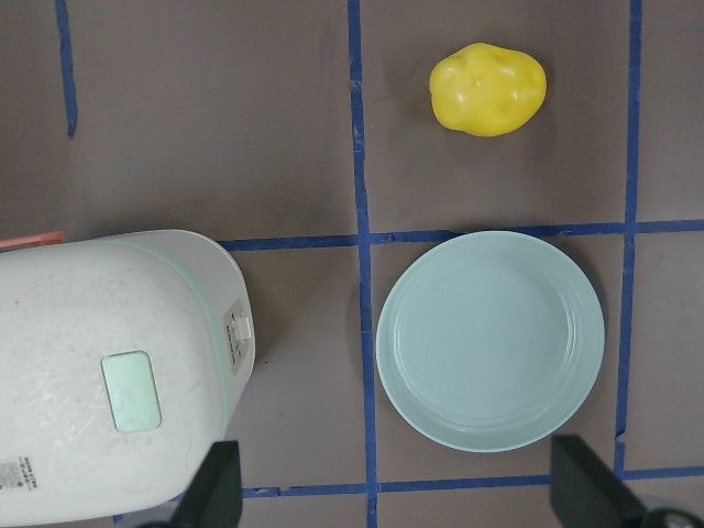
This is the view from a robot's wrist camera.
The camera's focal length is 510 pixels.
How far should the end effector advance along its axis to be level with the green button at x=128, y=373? Moving straight along its axis, the tool tip reaches the level of the green button at x=128, y=373 after 0.118 metres.
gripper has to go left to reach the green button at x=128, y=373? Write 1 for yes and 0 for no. 1
